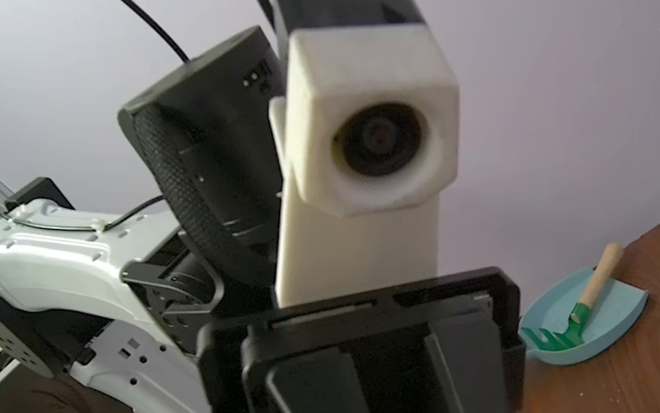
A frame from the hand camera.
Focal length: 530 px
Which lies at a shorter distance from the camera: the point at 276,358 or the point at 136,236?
The point at 276,358
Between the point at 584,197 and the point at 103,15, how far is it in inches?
About 23.4 inches
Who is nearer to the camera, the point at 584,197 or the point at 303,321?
The point at 303,321
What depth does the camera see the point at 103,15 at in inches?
About 27.1 inches
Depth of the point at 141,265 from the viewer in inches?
About 12.3 inches
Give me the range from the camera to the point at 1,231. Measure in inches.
About 15.8 inches
